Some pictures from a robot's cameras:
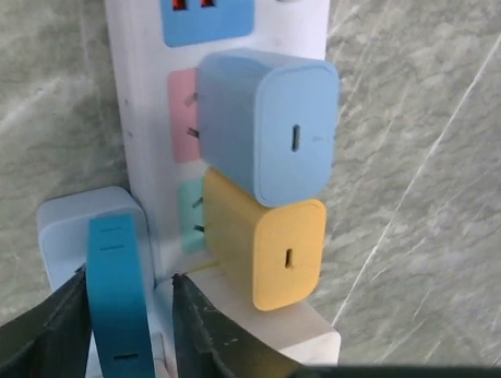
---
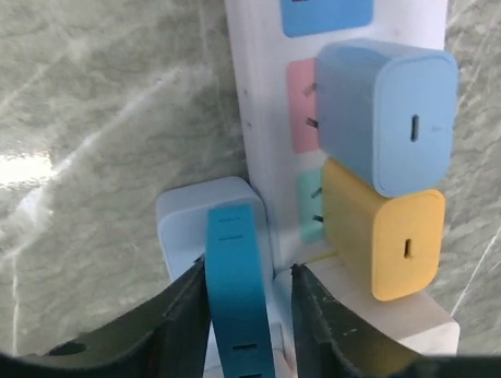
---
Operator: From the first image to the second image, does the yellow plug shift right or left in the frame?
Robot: right
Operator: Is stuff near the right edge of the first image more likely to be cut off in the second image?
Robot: yes
